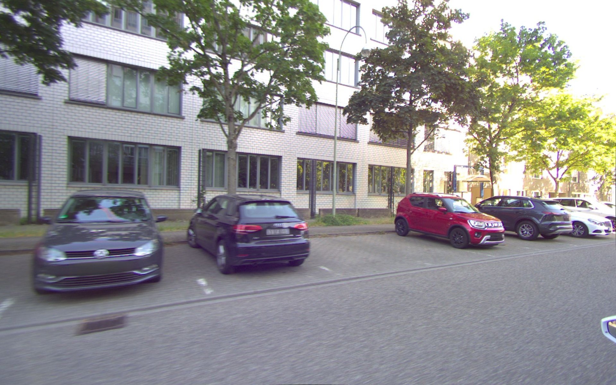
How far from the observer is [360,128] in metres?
21.8

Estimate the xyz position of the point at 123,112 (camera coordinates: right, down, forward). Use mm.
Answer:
(-8693, -3703, 14709)

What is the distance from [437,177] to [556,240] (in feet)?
49.3

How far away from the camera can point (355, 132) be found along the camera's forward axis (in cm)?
2170

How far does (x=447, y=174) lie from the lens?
2609 centimetres

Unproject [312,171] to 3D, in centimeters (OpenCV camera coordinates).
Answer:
(13, -119, 1670)

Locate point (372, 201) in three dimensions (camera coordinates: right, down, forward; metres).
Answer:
(4.45, 0.43, 22.63)

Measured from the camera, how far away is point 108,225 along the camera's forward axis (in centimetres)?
493

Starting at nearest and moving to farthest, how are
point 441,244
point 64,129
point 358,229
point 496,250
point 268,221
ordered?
point 268,221 < point 496,250 < point 441,244 < point 358,229 < point 64,129

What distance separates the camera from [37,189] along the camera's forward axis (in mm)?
13268

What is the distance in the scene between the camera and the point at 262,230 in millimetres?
5690

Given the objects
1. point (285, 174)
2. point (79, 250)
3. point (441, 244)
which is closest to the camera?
point (79, 250)

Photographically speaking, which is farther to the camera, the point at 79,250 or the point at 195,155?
the point at 195,155

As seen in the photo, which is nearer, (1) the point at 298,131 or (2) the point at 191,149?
(2) the point at 191,149

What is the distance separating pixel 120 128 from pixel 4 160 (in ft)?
25.3

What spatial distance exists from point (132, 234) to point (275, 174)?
15.9 metres

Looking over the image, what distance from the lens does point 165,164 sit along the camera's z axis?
52.1ft

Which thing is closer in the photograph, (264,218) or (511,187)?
(264,218)

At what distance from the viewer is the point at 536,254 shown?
8.60 m

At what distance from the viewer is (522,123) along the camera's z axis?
54.7ft

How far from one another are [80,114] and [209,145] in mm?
5590

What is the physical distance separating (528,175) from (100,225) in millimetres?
38606

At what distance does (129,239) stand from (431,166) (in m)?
24.5
